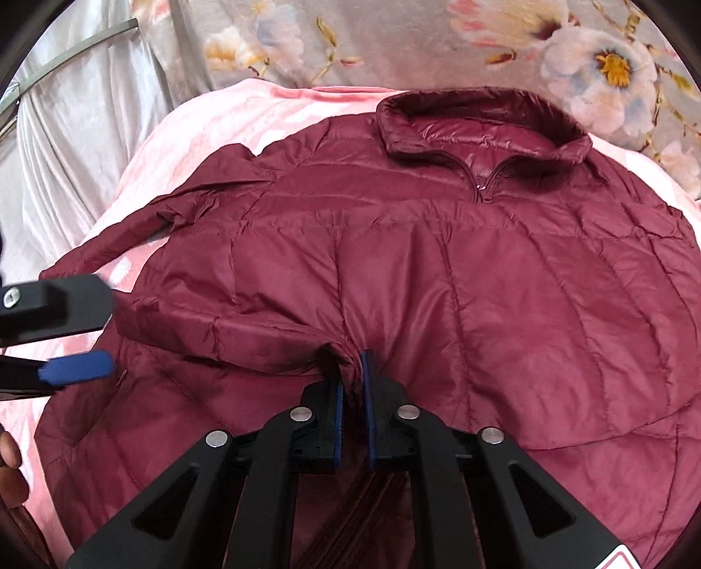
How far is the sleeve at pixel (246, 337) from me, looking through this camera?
That's 10.3 centimetres.
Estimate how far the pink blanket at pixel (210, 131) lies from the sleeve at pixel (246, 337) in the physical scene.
Around 46.2 centimetres, point to point.
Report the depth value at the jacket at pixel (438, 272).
The camera is 13.6 centimetres from the jacket at pixel (438, 272).
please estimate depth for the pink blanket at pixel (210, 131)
Approximately 37.4 centimetres.
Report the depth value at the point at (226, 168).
Around 26.4 centimetres.
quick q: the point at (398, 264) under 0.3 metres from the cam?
Yes
